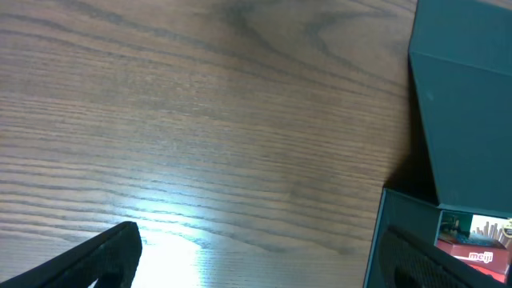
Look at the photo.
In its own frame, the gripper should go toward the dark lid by 25cm to the right and 5cm up.
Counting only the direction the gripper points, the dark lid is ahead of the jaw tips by 27cm.
